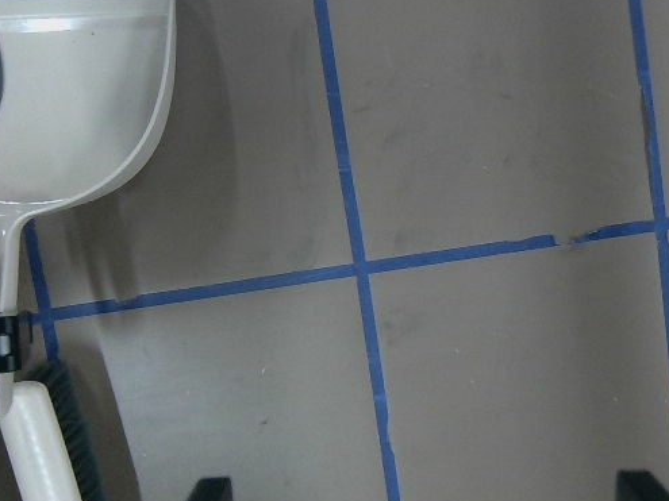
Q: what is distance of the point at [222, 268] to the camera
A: Around 48.9cm.
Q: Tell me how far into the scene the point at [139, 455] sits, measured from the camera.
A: 50.1cm or so.
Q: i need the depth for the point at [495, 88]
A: I'd say 47.4cm.
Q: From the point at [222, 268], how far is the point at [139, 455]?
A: They're about 16.3cm apart.
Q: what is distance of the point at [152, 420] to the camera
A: The camera is 49.8cm from the point at [152, 420].
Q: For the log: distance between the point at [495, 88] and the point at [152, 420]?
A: It comes to 37.0cm.
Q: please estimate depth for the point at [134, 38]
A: I'd estimate 47.4cm.
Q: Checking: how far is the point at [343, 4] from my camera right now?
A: It's about 47.2cm away.
